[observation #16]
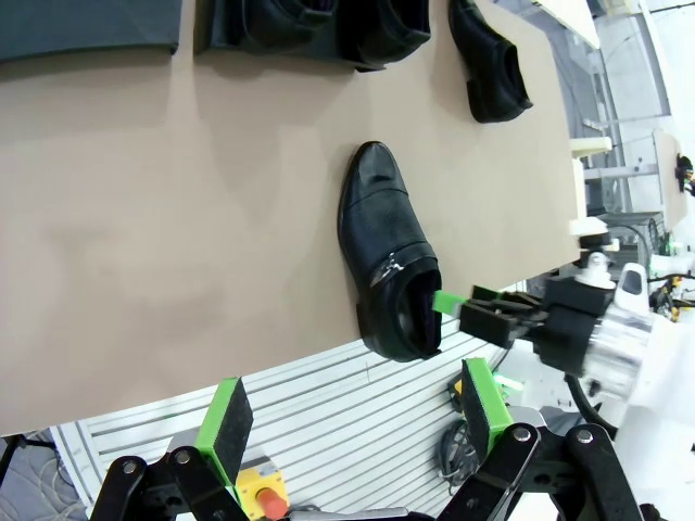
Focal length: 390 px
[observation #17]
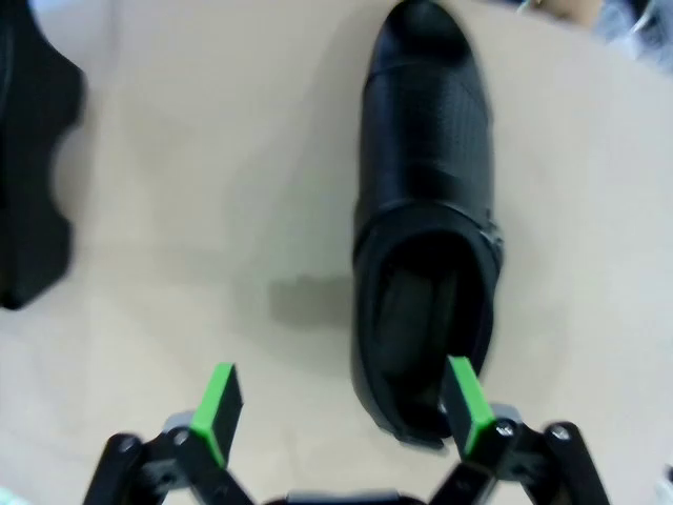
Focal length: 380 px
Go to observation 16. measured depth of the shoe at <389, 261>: 443 mm
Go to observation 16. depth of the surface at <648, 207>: 3527 mm
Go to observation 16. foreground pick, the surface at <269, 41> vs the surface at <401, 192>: The surface at <269, 41>
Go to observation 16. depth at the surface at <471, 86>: 612 mm
